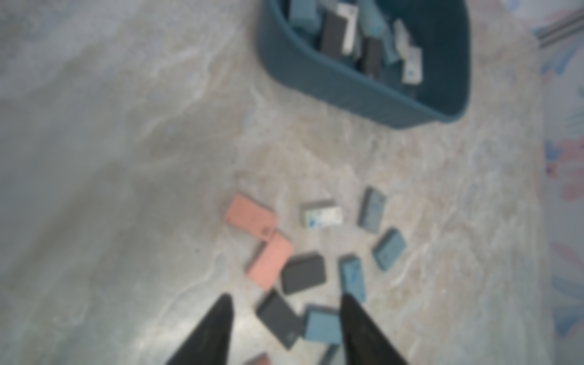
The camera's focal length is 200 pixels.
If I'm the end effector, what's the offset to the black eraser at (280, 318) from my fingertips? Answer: 0.3 inches left, 3.7 inches down, 2.0 inches forward
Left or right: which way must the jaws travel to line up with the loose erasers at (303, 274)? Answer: right
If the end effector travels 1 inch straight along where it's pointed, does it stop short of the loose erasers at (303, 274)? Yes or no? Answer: yes
